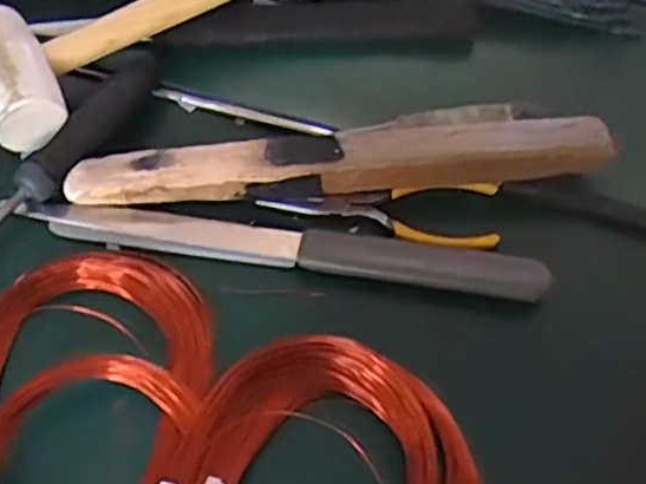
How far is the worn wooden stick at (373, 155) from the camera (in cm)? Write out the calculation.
Edge pixels: (64, 180), (616, 148)
True size across the line of sight ≈ 28.8 cm
Size in pixels = sqrt((616 - 64)^2 + (180 - 148)^2) = 553 px
Focal length ≈ 740 px
Distance from the camera = focal length * true size / size in pixels = 740 * 28.8 / 553 = 38.5 cm
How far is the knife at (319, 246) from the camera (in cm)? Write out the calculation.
Edge pixels: (25, 211), (551, 282)
True size across the line of sight ≈ 26.6 cm
Size in pixels = sqrt((551 - 25)^2 + (282 - 211)^2) = 531 px
Distance from the camera = focal length * true size / size in pixels = 740 * 26.6 / 531 = 37.1 cm
